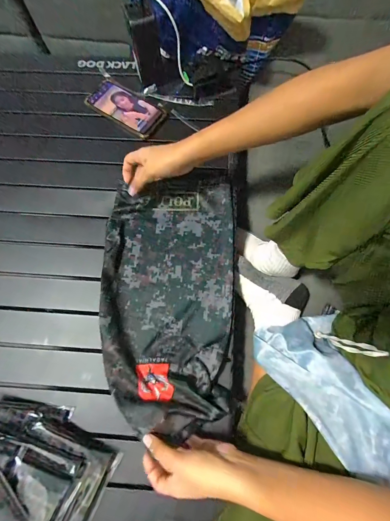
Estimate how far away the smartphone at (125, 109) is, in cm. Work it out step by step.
Edges: (93, 91), (156, 128)
Real span across the view ≈ 15.4 cm
Apparent span = √((156 − 93)² + (128 − 91)²) = 73 px
Focal length ≈ 270 px
Distance from the camera = focal length × real span ÷ apparent span = 270 × 15.4 ÷ 73 = 57.0 cm
